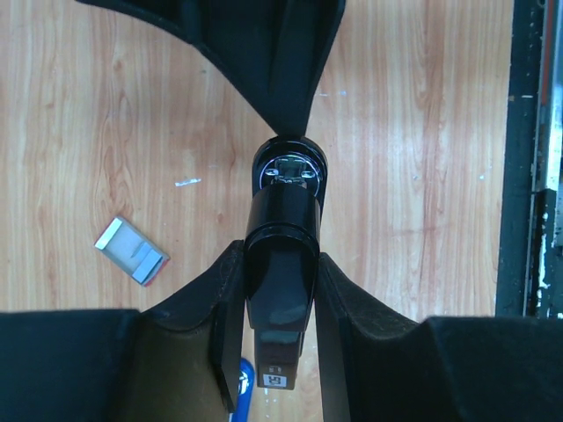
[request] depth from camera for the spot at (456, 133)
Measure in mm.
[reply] Looks like 310 millimeters.
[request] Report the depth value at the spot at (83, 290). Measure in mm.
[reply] Depth: 355 millimeters.
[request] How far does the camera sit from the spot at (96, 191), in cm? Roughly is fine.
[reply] The spot at (96, 191) sits about 35 centimeters away.
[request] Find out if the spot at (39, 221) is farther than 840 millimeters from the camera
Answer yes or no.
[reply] No.
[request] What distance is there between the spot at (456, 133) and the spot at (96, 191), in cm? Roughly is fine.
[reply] It comes to 35 centimeters.
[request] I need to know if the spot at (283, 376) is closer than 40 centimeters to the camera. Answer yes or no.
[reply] Yes.
